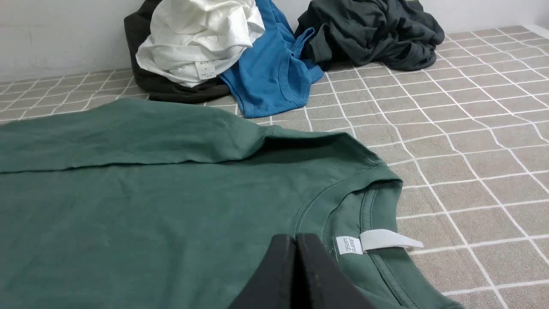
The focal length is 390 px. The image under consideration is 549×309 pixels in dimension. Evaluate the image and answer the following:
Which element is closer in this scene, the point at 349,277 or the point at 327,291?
the point at 327,291

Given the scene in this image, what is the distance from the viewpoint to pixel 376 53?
0.631 m

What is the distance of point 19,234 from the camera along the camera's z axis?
376 mm

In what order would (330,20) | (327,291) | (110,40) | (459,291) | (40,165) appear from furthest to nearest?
(110,40) → (330,20) → (40,165) → (459,291) → (327,291)

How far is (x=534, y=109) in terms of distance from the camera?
0.481 meters

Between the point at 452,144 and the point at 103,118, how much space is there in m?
0.449

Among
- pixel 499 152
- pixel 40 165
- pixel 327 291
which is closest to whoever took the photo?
pixel 327 291

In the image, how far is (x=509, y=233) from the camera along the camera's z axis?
32.1 centimetres

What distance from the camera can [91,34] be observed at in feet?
2.370

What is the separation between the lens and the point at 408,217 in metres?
0.348

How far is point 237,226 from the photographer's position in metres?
0.358

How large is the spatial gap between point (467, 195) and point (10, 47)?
80.7 centimetres

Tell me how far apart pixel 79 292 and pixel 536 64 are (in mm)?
662

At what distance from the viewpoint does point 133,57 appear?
2.132 ft

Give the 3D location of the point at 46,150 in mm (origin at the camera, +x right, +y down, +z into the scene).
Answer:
(-302, -14, 498)

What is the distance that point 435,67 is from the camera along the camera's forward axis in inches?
24.55

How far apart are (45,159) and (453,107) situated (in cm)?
52.0

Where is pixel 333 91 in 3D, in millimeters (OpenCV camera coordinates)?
(76, -105, 585)

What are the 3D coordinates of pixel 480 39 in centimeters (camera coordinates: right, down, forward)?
(35.6, -22.0, 70.4)

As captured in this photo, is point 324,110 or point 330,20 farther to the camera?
point 330,20

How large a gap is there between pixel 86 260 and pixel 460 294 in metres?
0.302

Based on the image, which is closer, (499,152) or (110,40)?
(499,152)

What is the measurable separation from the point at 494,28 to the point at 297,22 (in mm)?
384
